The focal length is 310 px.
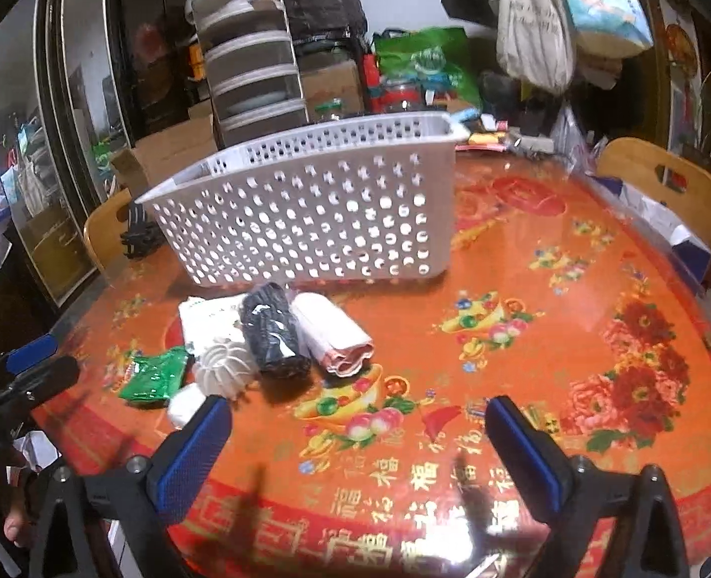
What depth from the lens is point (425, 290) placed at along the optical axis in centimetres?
25.6

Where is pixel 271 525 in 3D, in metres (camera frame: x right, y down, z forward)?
(-0.045, 0.124, 0.123)

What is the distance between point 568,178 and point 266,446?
2.051 ft

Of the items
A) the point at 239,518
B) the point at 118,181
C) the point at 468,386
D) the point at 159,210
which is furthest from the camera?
the point at 118,181

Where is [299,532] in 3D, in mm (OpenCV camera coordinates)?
(-29, 123, 118)

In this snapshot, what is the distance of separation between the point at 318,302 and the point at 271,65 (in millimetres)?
688

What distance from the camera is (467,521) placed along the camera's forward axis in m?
0.110

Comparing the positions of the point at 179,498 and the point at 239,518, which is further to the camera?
the point at 239,518

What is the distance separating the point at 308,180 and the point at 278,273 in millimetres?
100

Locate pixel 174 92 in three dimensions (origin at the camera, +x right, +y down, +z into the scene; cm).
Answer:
(-79.6, -88.6, 97.3)

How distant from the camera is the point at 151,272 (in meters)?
0.397

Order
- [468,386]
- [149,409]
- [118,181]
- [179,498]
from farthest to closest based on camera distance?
[118,181]
[149,409]
[468,386]
[179,498]

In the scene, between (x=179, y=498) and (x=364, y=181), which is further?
(x=364, y=181)

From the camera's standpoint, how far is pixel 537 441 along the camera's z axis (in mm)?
72

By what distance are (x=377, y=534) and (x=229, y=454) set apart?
10.2 cm

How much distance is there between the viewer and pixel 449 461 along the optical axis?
13.9cm

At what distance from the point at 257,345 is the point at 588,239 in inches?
14.21

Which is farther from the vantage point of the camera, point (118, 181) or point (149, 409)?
point (118, 181)

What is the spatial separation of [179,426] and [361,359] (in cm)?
12.7

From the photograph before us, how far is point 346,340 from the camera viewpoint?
0.608ft

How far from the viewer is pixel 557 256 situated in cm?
26.5

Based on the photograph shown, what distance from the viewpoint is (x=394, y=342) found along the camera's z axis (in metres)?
0.216

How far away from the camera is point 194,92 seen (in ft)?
3.401
